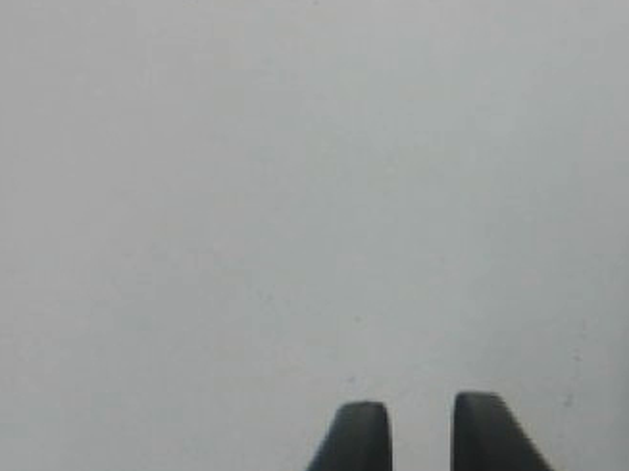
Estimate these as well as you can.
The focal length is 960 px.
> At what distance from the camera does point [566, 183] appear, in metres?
0.259 m.
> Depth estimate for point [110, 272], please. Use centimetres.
28.6 cm.
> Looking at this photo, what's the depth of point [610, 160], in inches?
10.2 in.
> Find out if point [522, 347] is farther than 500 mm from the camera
No.
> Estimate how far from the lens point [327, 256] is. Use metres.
0.271 m.
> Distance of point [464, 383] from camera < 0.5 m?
Yes.
